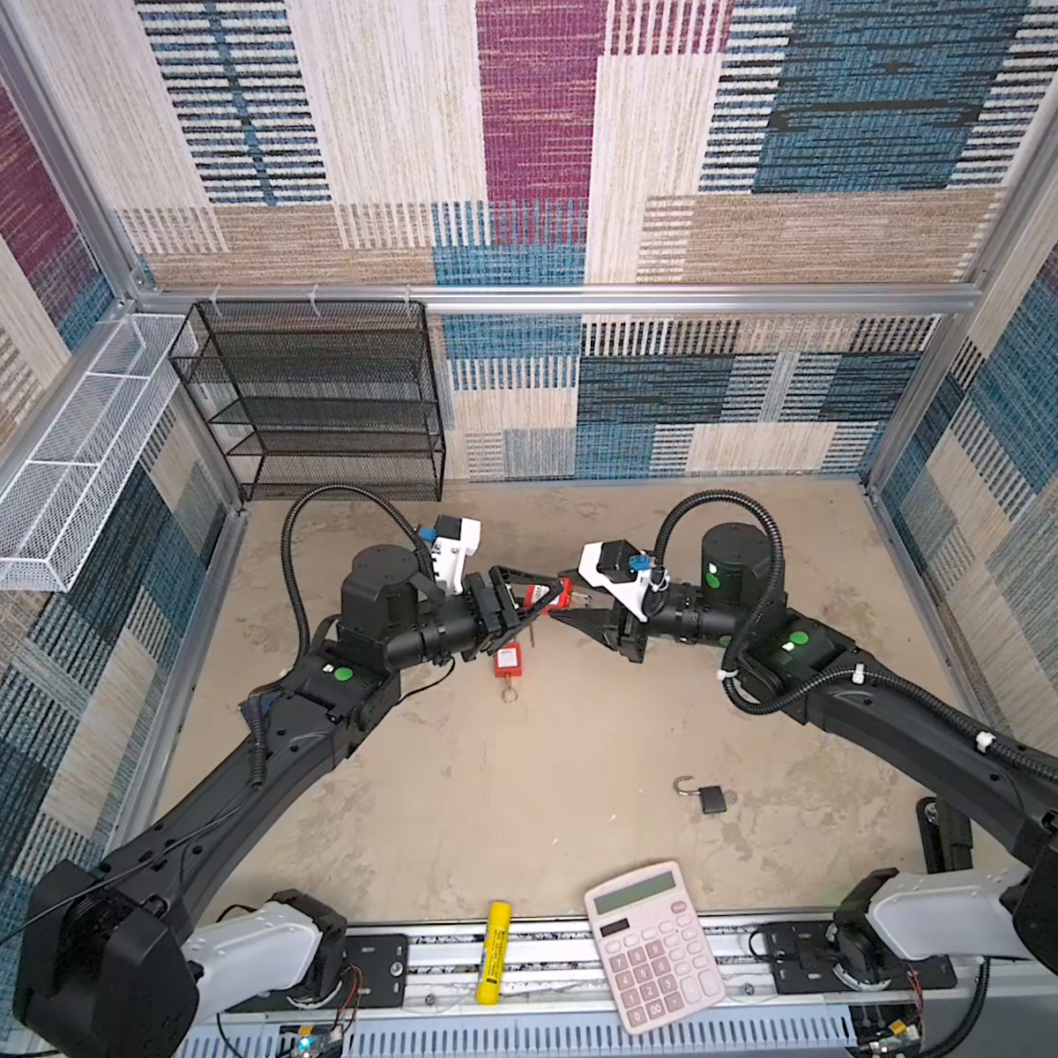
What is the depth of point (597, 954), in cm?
75.3
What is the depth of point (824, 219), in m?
0.92
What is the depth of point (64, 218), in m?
0.84
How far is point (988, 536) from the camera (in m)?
0.98
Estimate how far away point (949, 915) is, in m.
0.55
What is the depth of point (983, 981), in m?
0.72
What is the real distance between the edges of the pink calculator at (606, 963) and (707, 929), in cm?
11.9
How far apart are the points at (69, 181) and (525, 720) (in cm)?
89.5
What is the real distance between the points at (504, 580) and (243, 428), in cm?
72.8
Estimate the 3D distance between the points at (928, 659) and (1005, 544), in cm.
19.6
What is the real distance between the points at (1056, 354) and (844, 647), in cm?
58.8
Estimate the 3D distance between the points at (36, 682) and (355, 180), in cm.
71.8
